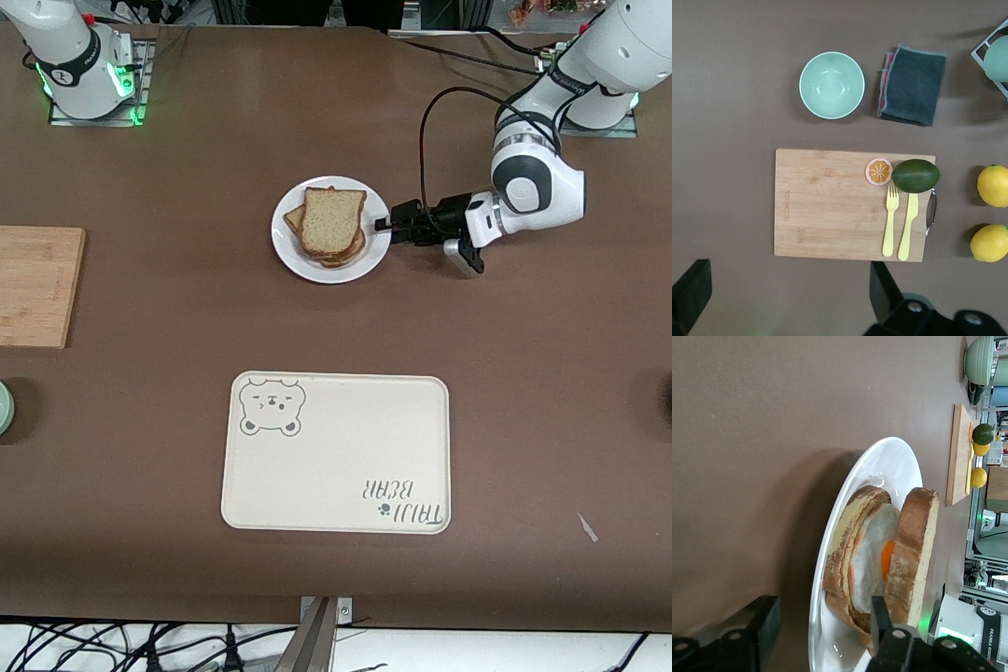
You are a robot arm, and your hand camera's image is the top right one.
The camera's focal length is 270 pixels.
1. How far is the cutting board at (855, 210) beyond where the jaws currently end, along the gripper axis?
40.7 centimetres.
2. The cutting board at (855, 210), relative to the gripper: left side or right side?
Right.
